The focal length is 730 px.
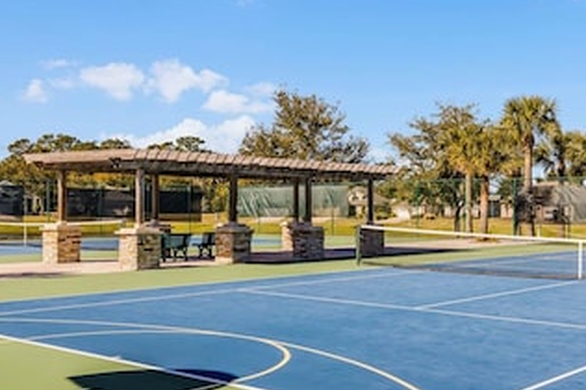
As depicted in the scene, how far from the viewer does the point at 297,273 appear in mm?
21962

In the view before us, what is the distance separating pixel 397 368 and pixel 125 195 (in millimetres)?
44337

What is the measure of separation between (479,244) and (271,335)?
2668 cm

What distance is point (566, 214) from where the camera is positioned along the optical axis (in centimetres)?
3664

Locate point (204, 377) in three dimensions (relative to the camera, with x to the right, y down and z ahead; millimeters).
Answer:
(-1017, 2169, 8903)

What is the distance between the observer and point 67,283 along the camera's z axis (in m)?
20.0

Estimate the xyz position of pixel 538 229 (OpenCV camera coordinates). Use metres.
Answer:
(13.39, 1.88, 38.44)

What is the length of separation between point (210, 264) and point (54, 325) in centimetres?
1216

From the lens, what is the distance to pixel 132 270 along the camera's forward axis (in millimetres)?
23325

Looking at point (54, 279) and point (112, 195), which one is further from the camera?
point (112, 195)

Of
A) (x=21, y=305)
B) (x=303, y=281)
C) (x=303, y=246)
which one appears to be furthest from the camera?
(x=303, y=246)

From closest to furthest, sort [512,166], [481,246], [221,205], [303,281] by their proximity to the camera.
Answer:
[303,281] → [481,246] → [512,166] → [221,205]

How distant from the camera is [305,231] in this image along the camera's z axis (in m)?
27.2

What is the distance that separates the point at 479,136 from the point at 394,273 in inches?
724

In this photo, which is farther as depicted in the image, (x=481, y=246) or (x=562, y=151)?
(x=562, y=151)

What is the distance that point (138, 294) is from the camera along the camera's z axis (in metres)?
17.4

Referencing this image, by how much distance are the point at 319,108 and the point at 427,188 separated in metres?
27.9

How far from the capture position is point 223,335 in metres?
11.8

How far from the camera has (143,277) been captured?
2118 cm

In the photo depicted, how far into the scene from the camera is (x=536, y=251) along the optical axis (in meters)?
31.2

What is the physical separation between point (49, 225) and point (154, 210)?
4064 millimetres

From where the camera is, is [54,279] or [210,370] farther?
[54,279]

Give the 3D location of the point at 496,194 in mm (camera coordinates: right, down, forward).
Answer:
(12919, -60, 45288)
